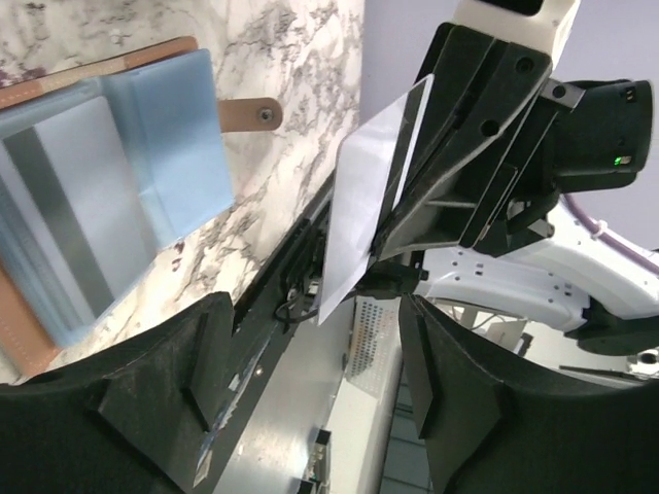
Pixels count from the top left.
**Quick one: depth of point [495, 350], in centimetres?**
Estimated at 9.2 centimetres.

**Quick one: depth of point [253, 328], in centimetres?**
Estimated at 40.4 centimetres.

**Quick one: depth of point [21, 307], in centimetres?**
Estimated at 15.3 centimetres.

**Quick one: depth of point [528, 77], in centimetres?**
Estimated at 18.4 centimetres.

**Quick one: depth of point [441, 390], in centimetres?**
Estimated at 9.8 centimetres.

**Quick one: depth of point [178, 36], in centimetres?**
Estimated at 22.2 centimetres.

